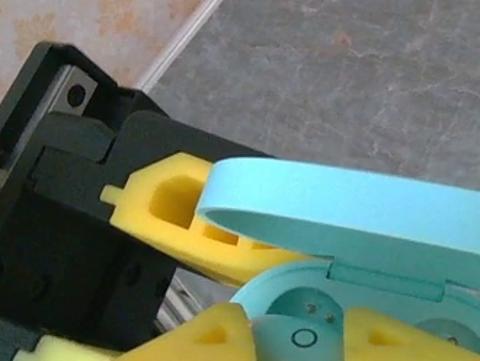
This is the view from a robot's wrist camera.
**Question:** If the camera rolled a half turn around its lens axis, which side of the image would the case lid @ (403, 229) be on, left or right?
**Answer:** left

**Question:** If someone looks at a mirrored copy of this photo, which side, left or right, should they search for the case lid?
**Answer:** left

